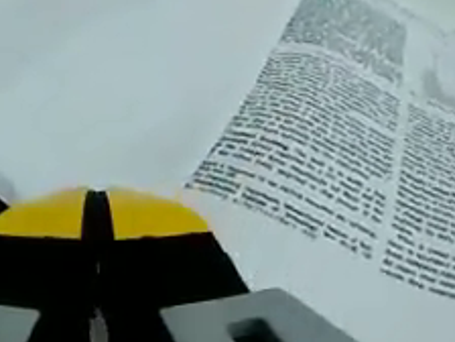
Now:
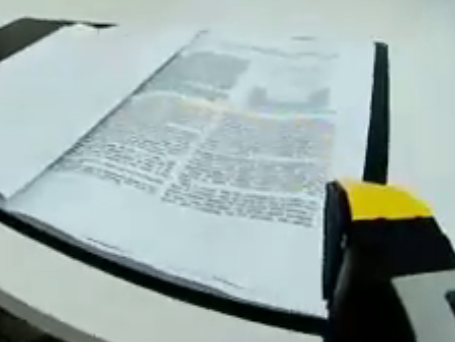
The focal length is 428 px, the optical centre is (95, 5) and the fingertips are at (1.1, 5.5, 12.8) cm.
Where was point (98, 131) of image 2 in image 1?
[251, 110]
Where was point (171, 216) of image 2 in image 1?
[409, 304]
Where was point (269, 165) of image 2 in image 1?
out of view
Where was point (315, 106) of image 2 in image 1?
out of view
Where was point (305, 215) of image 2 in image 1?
out of view
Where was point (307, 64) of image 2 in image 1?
out of view
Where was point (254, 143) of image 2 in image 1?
out of view
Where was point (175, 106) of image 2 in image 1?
[344, 80]
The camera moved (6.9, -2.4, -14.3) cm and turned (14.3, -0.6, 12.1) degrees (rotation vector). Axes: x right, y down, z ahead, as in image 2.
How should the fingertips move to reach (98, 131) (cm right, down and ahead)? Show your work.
In image 1: (251, 110)
Lens distortion: significant, but it mostly cancels in the depth
Corrected for the turn = (251, 110) rotated by (-14.3, 0.6, -12.1) degrees = (303, 192)
Shift in x = 303 - 98 = 205 px
Pixels from centre = 303 - 95 = 208 px
Depth = (focal length * move right - pixels from centre * move ahead) / shift = (428 * 6.9 - 208 * (-14.3)) / 205 = (2953.2 - (-2974.4)) / 205 = 5927.6 / 205 = 28.9 cm
Right of the camera ≈ 0.2 cm
Down from the camera ≈ 8.7 cm
Offset = (right, down, depth) - fingertips = (0.2, 8.7, 28.9) - (1.1, 5.5, 12.8) = (-0.9, 3.2, 16.1) cm
Would the fingertips close on that exact spot? no
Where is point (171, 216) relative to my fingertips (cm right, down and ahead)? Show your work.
In image 1: (409, 304)
Lens distortion: too large to triangulate
Estimated depth ≈ 19.5 cm
Right of the camera ≈ 3.8 cm
Down from the camera ≈ 10.6 cm
Offset = (right, down, depth) - fingertips = (3.8, 10.6, 19.5) - (1.1, 5.5, 12.8) = (2.7, 5.1, 6.7) cm
Would the fingertips close on that exact spot? no
